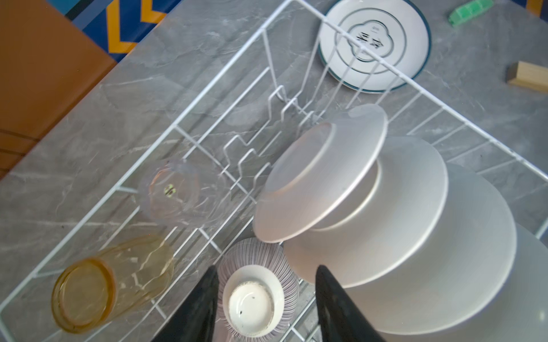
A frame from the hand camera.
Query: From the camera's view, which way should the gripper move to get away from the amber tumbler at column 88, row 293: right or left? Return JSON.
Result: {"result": "right"}
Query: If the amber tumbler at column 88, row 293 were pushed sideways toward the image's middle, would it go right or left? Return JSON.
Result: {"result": "right"}
